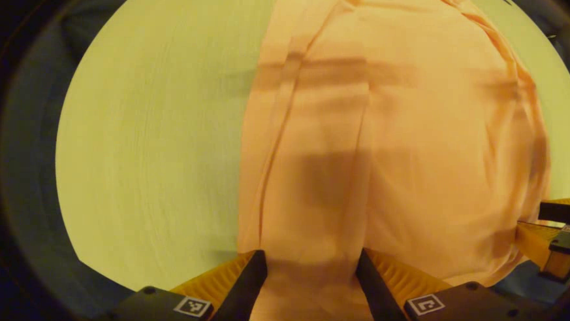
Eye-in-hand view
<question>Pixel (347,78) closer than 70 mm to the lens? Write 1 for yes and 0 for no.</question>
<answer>0</answer>
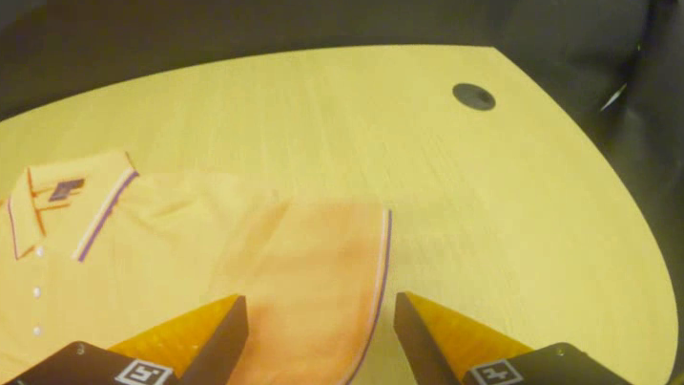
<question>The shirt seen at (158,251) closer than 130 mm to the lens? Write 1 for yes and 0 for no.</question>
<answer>0</answer>
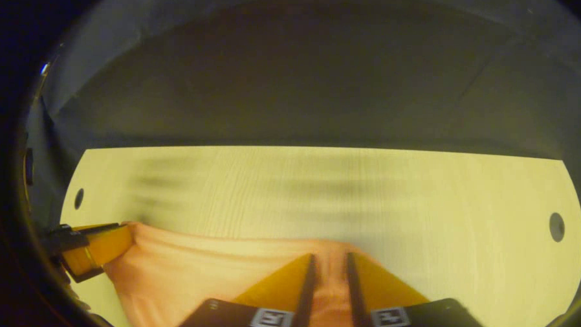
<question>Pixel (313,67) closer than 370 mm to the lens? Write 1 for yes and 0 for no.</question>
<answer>1</answer>
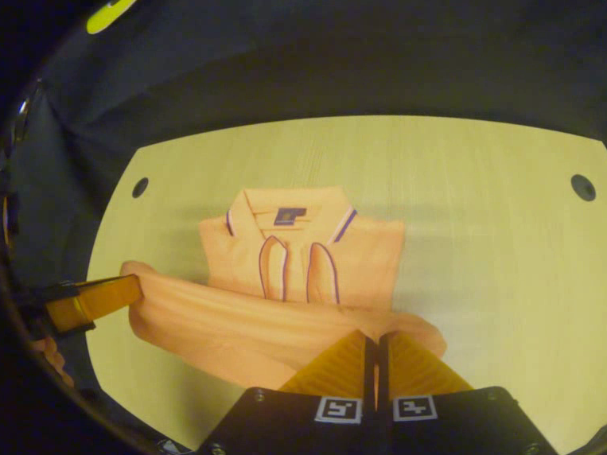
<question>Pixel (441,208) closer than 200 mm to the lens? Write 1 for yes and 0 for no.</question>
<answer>0</answer>
